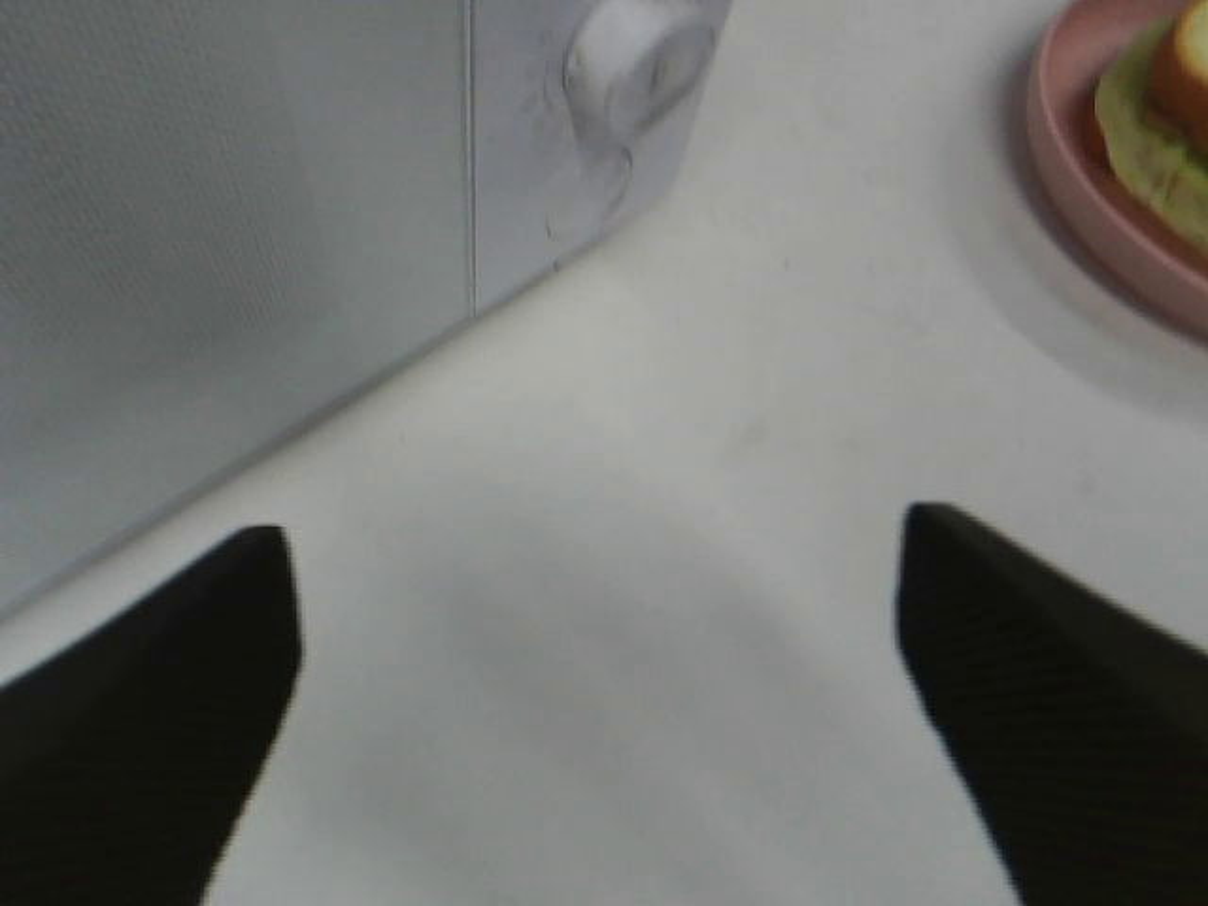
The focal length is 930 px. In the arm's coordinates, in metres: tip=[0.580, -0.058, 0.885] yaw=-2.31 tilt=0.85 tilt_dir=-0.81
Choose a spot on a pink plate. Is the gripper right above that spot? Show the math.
Pink plate: pixel (1122, 234)
Where the gripper would land: (539, 783)
Offset right in the image ≈ 0.191 m
Offset up in the image ≈ 0.177 m
Image right, in the arm's axes = (cos(yaw), sin(yaw)) = (cos(-2.31), sin(-2.31)) = (-0.674, -0.739)
Image up, in the arm's axes = (-sin(yaw), cos(yaw)) = (0.739, -0.674)
Move = offset right × image right + offset up × image up = 0.191 × (-0.674, -0.739) + 0.177 × (0.739, -0.674) = (0.002, -0.260) m
New position = tip + move = (0.580, -0.058) + (0.002, -0.260) = (0.582, -0.318) m
Distance to move = √(0.002² + (-0.260)²) = 0.260 m
Lined up (within 0.02 m)? 0.260 ≥ 0.02, so no
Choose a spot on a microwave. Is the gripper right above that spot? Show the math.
Microwave: pixel (267, 197)
Where the gripper would land: (539, 783)
Offset right in the image ≈ -0.065 m
Offset up in the image ≈ 0.100 m
Image right, in the arm's axes = (cos(yaw), sin(yaw)) = (cos(-2.31), sin(-2.31)) = (-0.674, -0.739)
Image up, in the arm's axes = (-sin(yaw), cos(yaw)) = (0.739, -0.674)
Move = offset right × image right + offset up × image up = -0.065 × (-0.674, -0.739) + 0.100 × (0.739, -0.674) = (0.118, -0.019) m
New position = tip + move = (0.580, -0.058) + (0.118, -0.019) = (0.698, -0.077) m
Distance to move = √(0.118² + (-0.019)²) = 0.120 m
Lined up (within 0.02 m)? 0.120 ≥ 0.02, so no
